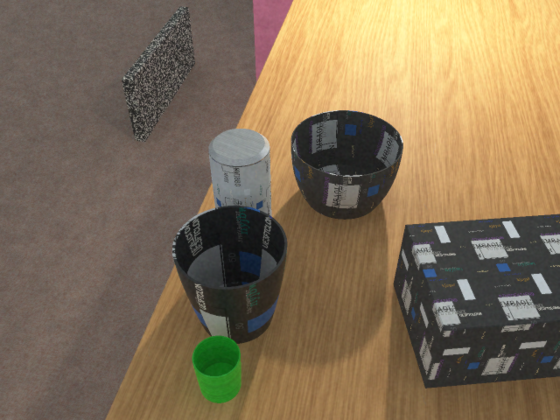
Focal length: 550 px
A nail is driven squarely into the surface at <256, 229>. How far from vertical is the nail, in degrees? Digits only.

84

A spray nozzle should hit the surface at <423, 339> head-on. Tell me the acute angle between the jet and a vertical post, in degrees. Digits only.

90

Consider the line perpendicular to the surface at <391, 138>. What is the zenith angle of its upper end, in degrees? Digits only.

87

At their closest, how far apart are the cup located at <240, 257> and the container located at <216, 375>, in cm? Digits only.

1.3

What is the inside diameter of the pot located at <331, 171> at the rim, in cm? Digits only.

11.5

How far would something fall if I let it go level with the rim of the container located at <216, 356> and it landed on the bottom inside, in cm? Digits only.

3.6

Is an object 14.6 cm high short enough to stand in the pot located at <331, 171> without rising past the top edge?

nope

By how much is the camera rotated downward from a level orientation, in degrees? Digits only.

43

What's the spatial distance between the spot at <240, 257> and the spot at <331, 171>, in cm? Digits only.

19.0

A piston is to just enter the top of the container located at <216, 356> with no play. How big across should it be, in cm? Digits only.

3.5

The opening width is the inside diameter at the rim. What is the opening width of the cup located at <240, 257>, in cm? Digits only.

8.8

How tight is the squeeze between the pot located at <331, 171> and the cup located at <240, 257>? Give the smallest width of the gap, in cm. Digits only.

9.5

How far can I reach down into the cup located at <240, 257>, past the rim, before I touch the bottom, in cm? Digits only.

8.6

